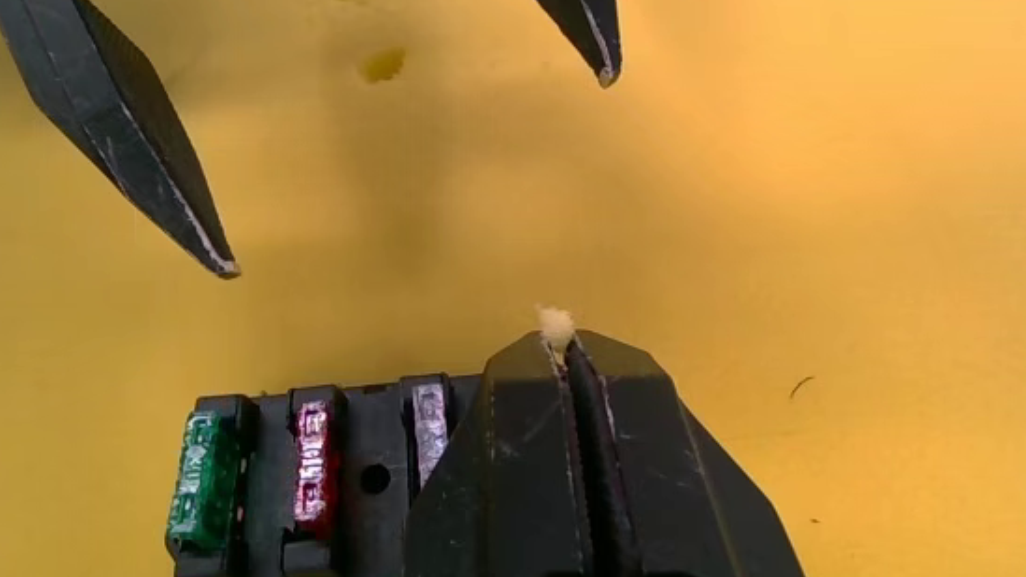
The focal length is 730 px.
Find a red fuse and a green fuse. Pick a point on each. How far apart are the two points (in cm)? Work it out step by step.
Red fuse: pixel (314, 505), depth ≈ 11.3 cm
Green fuse: pixel (202, 501), depth ≈ 11.3 cm
Offset in the image plane ≈ 1.8 cm
Depth offset = 11.3 − 11.3 = 0.0 cm
Distance = √(offset in the image plane² + depth offset²) = √(1.8² + 0.0²) = 1.8 cm
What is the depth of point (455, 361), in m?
0.15
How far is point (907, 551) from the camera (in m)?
0.12
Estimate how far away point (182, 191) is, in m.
0.12
